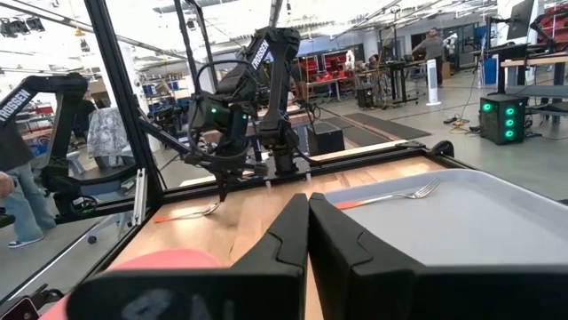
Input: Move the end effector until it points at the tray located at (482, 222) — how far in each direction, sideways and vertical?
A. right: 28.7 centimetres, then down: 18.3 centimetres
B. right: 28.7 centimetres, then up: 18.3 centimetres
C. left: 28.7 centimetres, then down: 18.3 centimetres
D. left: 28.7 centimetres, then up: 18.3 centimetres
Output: A
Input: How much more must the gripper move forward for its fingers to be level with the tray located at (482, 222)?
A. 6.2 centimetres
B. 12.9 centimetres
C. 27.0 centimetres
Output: C
